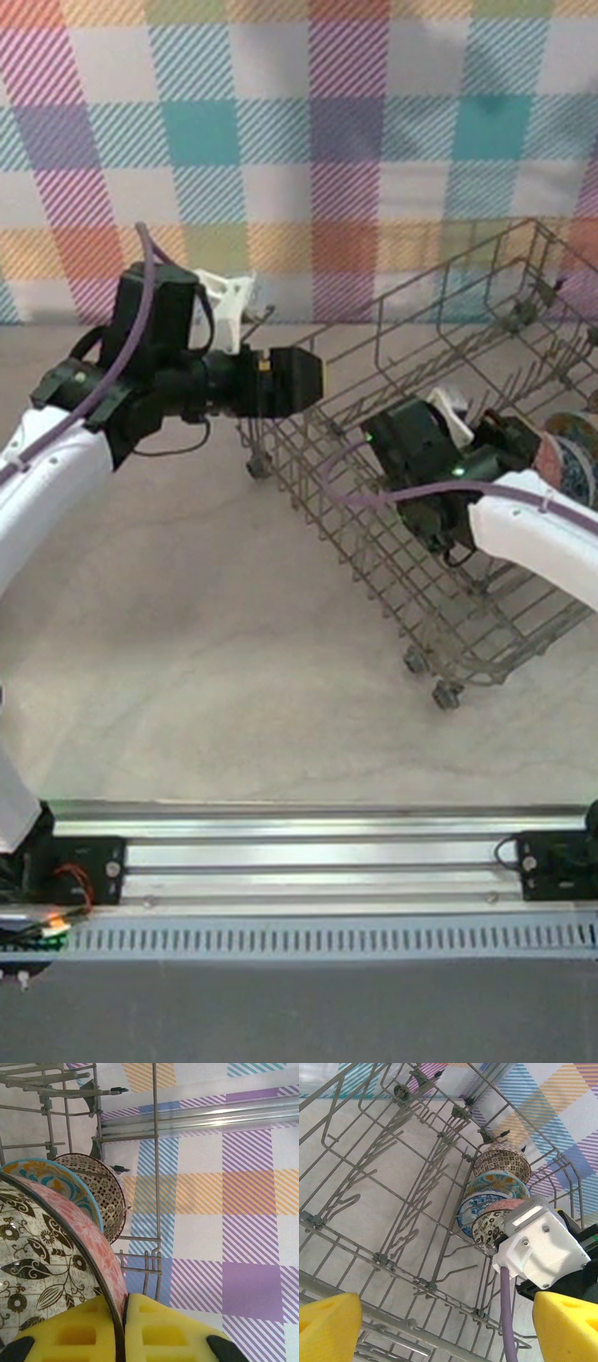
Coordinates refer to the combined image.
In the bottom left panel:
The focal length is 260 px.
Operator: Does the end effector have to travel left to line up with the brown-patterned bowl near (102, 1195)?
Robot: yes
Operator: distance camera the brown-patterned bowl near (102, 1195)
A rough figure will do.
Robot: Its depth is about 275 millimeters.
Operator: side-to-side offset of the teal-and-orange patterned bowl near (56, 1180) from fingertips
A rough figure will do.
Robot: From here, 54 millimeters to the left.
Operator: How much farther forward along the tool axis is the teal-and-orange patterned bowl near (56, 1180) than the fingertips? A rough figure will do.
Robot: 150 millimeters or so.
